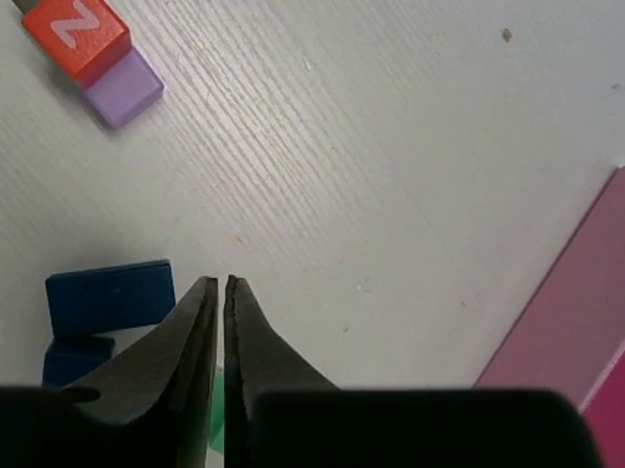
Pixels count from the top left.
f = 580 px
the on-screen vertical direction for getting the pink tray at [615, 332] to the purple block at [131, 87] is up
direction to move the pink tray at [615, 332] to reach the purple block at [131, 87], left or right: left
